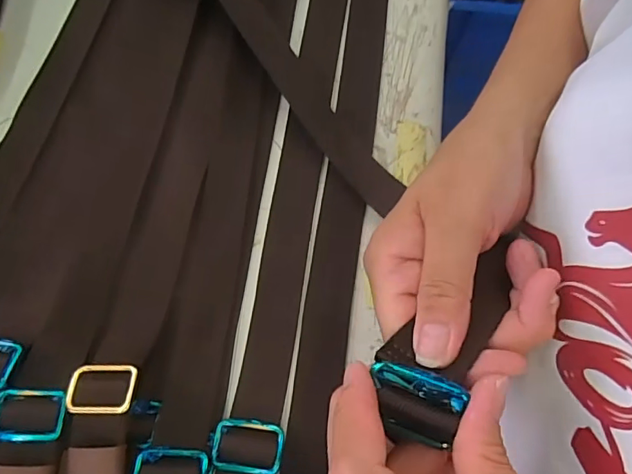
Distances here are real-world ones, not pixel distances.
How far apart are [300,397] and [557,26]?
295 mm

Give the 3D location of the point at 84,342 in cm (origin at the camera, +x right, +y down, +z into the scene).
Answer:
(-15.6, 7.2, 33.1)

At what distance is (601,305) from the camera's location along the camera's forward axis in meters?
0.218

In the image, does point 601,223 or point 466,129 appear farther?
point 466,129

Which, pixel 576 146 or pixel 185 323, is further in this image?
pixel 185 323

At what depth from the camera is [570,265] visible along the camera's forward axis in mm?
228

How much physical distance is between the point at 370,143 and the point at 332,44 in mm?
107

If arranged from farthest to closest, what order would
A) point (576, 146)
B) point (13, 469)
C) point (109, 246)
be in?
point (109, 246) → point (13, 469) → point (576, 146)

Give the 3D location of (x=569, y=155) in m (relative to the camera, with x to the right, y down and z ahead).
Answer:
(0.122, -0.039, 0.235)

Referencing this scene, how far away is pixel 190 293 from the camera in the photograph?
0.353 m

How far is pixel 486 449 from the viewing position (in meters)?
0.184

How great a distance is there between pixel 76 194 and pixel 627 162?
0.368 m

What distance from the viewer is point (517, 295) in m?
0.224

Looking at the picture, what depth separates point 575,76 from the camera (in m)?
0.260

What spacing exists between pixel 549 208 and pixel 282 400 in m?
0.215

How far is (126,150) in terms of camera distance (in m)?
0.397

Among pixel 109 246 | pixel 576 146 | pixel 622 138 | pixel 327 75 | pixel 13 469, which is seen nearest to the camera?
pixel 622 138

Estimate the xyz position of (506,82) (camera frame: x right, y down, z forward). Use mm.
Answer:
(113, -92, 290)

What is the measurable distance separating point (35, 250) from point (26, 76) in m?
0.162

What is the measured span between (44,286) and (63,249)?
31 millimetres

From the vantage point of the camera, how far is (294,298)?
0.369 meters

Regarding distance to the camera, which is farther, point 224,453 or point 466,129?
point 224,453

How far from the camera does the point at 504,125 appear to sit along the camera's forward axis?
0.243 metres
